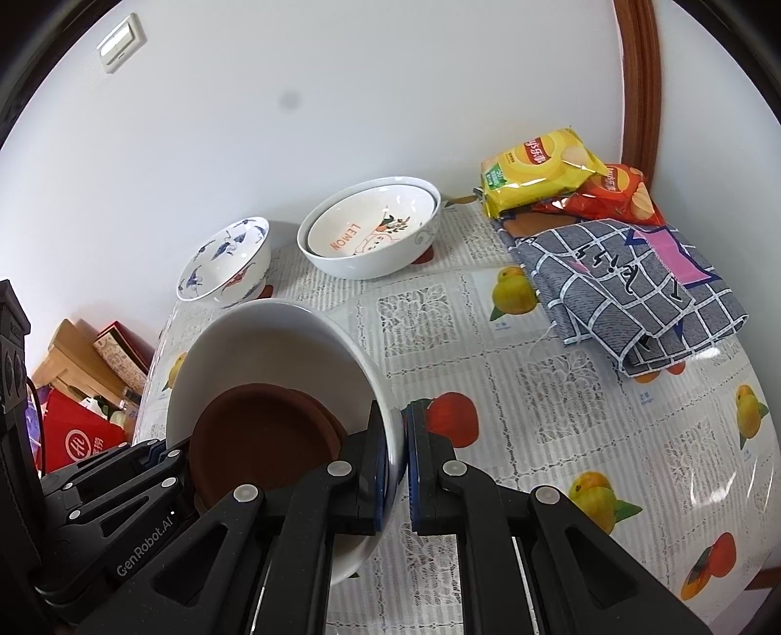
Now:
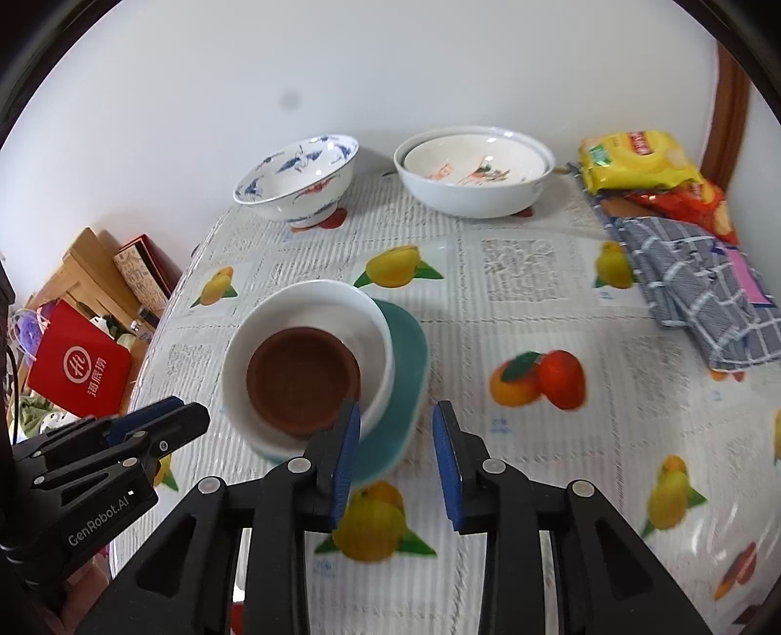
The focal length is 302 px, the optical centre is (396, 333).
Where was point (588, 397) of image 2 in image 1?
[480, 433]
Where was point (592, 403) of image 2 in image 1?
[486, 437]
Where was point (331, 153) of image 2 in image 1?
[253, 234]
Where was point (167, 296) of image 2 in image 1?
[146, 375]
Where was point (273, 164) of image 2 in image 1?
[207, 253]
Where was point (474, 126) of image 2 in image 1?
[373, 179]
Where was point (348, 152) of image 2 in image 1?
[264, 232]
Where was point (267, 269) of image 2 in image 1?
hidden
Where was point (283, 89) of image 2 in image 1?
[202, 181]
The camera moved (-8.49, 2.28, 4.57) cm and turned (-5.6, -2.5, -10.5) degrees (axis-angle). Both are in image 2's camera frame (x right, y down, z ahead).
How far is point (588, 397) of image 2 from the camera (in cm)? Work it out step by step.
In image 1: (480, 433)
Lens distortion: too large to triangulate
Depth by eye ≈ 20.1 cm
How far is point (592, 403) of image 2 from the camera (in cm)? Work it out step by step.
In image 1: (486, 437)
Lens distortion: too large to triangulate
Depth by eye ≈ 19.7 cm
